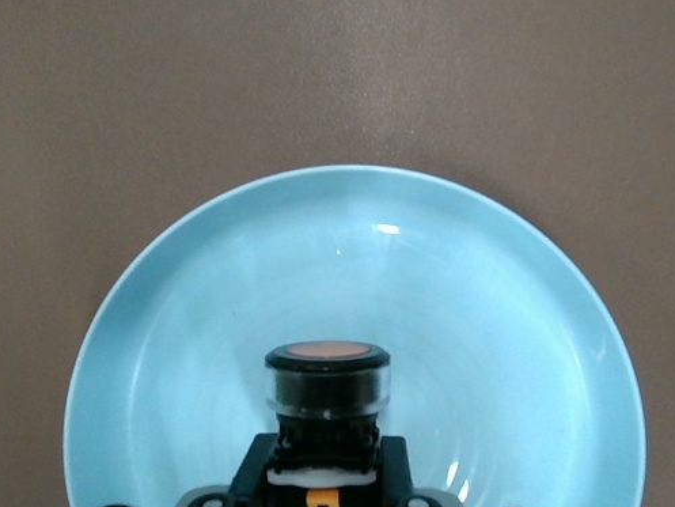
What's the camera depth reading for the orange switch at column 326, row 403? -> Roughly 13.0 centimeters from the viewpoint.
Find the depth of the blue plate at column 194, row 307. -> Estimated at 17.9 centimeters.
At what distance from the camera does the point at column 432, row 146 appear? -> About 18.1 centimeters.
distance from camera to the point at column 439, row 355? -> About 17.7 centimeters from the camera.
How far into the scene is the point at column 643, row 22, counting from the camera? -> Around 17.6 centimeters.
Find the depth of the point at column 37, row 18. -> The point at column 37, row 18 sits about 18.7 centimeters away.
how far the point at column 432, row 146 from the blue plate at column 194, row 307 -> Estimated: 9.8 centimeters.
